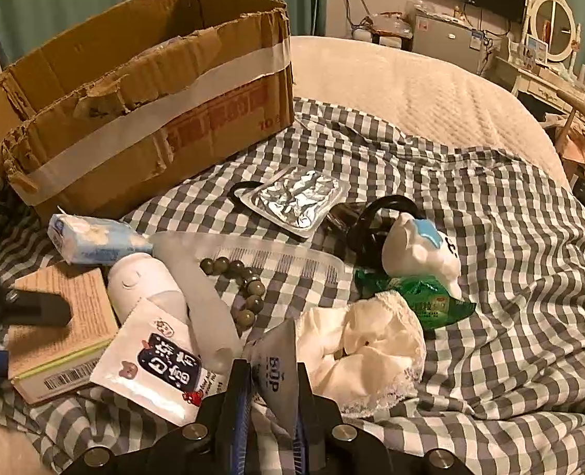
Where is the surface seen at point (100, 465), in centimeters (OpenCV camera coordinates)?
(-4.5, 5.2, 5.1)

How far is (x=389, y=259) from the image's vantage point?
222 mm

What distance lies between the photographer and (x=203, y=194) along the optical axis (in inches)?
11.02

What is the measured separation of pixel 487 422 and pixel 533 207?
23.6 centimetres

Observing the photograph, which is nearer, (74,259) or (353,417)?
(353,417)

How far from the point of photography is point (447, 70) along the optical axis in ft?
1.416

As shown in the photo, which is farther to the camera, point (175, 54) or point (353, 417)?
point (175, 54)

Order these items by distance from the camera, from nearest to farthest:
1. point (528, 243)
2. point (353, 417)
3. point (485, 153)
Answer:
point (353, 417)
point (528, 243)
point (485, 153)

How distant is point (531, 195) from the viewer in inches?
10.44

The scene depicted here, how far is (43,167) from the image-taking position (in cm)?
16.8

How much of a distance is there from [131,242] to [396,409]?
0.635 feet

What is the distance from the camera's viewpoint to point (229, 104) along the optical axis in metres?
0.261

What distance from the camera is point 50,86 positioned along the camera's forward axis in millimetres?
280

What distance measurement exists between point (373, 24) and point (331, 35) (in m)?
0.459

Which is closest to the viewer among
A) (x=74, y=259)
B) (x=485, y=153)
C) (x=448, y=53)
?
(x=74, y=259)

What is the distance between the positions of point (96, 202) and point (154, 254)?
2.92 inches

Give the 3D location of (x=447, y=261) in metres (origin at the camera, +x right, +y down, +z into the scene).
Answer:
(0.107, 0.013, 0.203)

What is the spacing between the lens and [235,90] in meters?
0.254

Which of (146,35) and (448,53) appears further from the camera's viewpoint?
(448,53)

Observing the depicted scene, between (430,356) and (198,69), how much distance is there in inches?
9.93

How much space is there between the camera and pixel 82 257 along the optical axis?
168 millimetres

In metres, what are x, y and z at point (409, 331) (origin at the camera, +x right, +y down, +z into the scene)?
(0.059, 0.044, 0.146)

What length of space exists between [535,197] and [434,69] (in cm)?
28.5
